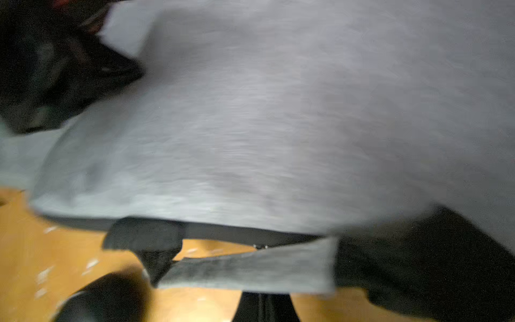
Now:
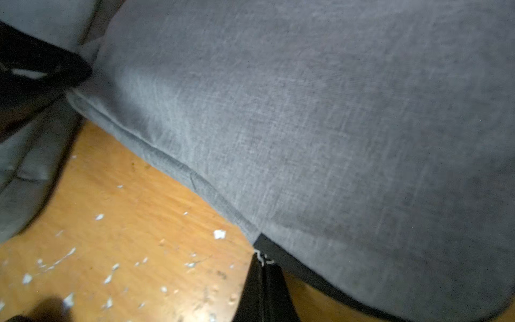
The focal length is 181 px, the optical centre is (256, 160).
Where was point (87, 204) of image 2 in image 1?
hidden
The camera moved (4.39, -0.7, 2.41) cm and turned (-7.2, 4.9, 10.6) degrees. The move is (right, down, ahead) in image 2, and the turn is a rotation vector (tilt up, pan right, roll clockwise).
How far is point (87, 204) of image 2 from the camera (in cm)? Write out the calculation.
Match in image 1: hidden, so can't triangulate
Depth ≈ 14.9 cm
